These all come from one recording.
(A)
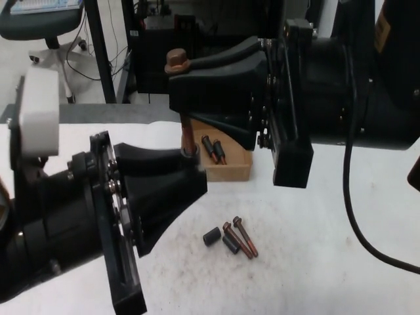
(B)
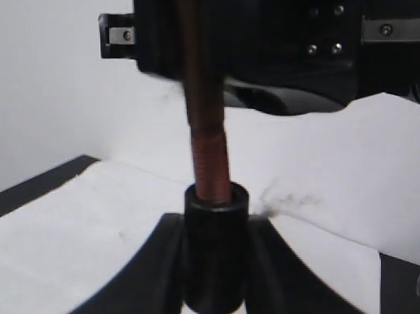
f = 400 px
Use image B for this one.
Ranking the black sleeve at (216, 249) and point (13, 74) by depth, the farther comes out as point (13, 74).
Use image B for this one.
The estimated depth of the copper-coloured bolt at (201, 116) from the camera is 9.5cm.
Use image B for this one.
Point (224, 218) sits 10.2cm from the camera.
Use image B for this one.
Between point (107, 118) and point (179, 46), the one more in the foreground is point (179, 46).
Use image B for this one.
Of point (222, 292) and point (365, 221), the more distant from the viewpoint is point (365, 221).
